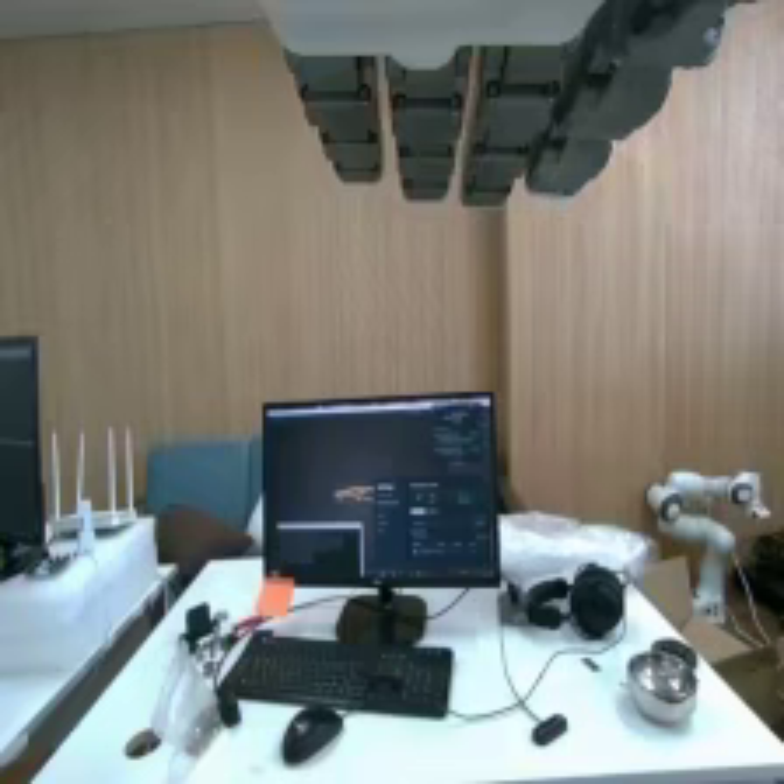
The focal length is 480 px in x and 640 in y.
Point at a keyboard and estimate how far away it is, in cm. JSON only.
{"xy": [372, 680], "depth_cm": 91.1}
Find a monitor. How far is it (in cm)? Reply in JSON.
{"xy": [386, 495], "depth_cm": 108.5}
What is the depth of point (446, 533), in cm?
106.3
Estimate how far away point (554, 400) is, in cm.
261.1
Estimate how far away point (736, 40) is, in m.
2.65
